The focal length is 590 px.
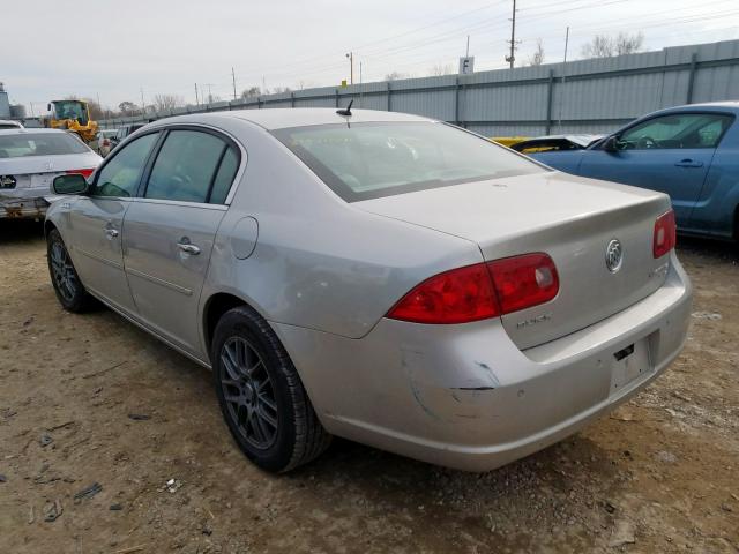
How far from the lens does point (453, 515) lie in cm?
224

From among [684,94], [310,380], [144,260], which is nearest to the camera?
[310,380]

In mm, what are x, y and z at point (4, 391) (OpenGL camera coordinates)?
(-2127, -669, -3412)

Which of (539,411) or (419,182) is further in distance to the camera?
(419,182)

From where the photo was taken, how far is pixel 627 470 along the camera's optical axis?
8.13 feet

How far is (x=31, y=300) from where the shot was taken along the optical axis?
520 cm

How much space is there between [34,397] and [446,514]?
2.46 meters

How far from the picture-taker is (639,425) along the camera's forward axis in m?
2.81

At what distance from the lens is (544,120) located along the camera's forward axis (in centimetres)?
1689

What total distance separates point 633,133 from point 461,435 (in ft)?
18.1

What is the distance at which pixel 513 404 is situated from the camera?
70.1 inches

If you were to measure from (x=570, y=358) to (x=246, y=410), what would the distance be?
142cm

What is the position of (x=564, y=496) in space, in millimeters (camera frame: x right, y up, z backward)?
(768, -869, -2314)

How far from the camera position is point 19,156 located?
24.8 feet

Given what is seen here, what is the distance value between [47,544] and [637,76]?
15.9m

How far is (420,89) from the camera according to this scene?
21031mm

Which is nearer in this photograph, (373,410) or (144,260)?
(373,410)

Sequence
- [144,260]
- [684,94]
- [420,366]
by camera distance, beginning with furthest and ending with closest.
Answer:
1. [684,94]
2. [144,260]
3. [420,366]

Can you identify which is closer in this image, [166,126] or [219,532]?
[219,532]

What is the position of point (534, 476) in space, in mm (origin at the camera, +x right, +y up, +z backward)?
(686, -831, -2445)

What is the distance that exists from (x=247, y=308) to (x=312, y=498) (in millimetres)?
815

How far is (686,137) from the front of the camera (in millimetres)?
5762

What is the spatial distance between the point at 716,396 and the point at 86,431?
3238 millimetres
